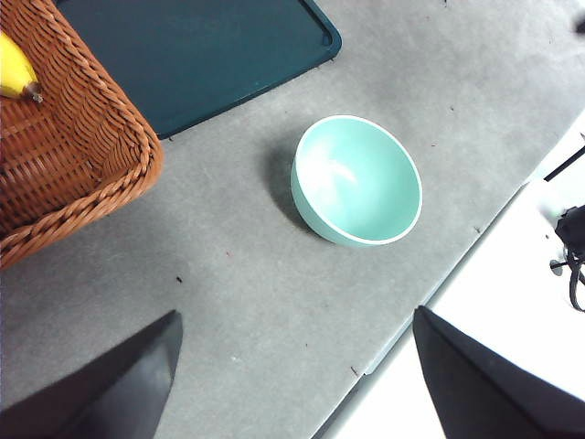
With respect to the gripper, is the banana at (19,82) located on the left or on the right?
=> Left, as far as I can tell.
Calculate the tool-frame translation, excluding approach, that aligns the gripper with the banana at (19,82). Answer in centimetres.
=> It's 18.8 centimetres left and 6.0 centimetres up in the gripper's frame.
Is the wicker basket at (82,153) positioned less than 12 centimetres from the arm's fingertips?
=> No
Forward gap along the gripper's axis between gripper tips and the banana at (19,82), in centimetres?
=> The banana at (19,82): 18.7 centimetres.
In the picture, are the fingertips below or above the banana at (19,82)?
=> The fingertips appear below the banana at (19,82) in the picture.
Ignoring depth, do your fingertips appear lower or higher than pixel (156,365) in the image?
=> The fingertips are higher in the image.
